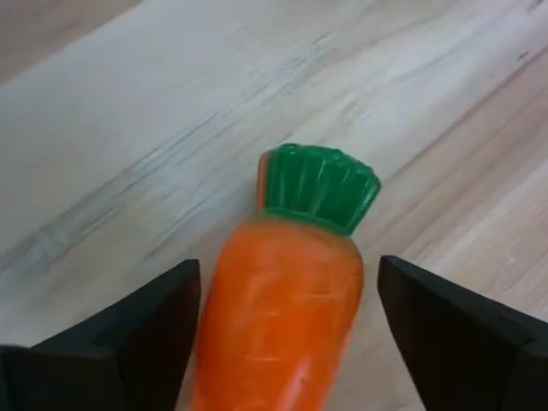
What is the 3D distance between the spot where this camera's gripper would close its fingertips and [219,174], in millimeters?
39

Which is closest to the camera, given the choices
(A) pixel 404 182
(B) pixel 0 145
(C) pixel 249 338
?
(C) pixel 249 338

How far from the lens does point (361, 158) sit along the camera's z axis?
131 mm

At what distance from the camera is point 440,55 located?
143mm

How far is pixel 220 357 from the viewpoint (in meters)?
0.08

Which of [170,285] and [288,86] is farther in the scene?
[288,86]

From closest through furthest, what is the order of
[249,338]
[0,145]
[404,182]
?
[249,338] < [0,145] < [404,182]

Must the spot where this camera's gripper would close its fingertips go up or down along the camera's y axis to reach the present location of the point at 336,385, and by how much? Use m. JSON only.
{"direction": "down", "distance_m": 0.037}

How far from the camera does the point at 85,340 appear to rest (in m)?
0.06

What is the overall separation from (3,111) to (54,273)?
53 mm

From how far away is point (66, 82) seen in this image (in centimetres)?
11.4

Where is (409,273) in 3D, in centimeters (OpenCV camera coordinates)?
(3.3, 1.7, 9.3)

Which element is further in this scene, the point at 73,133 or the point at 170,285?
the point at 73,133

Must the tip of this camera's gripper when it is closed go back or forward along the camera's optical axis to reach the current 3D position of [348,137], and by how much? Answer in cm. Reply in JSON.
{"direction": "forward", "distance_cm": 2.1}

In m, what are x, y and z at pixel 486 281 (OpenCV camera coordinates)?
(0.075, 0.027, 0.134)

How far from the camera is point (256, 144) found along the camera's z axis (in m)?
0.12

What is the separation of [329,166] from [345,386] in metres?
0.07

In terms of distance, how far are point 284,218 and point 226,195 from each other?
0.03 meters

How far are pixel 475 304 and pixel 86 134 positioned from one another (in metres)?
0.12

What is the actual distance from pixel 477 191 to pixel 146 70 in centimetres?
12.4

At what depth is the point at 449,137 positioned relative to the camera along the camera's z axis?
0.455 ft

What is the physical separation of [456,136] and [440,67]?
0.088ft

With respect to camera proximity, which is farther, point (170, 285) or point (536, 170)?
point (536, 170)

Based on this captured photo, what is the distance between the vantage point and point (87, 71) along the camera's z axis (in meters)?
0.12

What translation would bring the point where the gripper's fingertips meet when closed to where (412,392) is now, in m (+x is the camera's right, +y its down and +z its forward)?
(0.042, 0.041, 0.013)

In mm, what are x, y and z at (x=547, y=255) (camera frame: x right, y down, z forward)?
(100, 18, 140)

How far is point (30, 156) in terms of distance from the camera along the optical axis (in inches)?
4.30
